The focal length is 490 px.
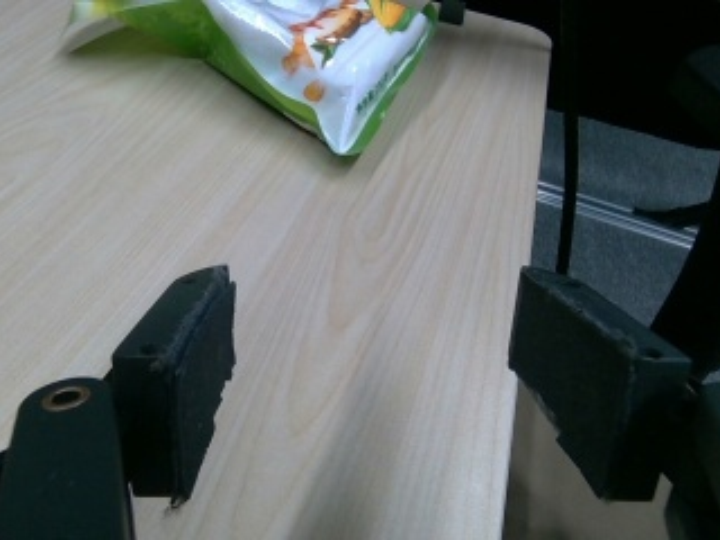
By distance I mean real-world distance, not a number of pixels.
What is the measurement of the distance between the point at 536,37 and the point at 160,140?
31.3cm

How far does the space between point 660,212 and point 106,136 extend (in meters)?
1.440

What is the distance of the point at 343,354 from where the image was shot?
7.03 inches

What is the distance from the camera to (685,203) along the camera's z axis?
1412mm

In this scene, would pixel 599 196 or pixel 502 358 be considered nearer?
pixel 502 358

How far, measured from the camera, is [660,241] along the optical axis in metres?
1.276

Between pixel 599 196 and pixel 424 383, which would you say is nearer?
pixel 424 383

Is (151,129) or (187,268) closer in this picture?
(187,268)

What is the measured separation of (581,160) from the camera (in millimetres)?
1480

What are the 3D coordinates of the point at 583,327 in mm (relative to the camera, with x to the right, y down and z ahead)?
(37, 9, 83)

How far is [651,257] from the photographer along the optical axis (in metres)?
1.234

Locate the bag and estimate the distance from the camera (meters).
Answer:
(304,46), 0.247 meters

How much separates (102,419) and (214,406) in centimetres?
2.8

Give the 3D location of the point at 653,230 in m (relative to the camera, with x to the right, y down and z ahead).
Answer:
(0.758, -0.102, 1.306)

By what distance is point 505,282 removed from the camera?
0.703 feet

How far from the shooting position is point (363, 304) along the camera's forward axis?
0.637 feet

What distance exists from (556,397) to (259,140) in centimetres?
20.8

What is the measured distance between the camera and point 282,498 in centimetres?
14.3
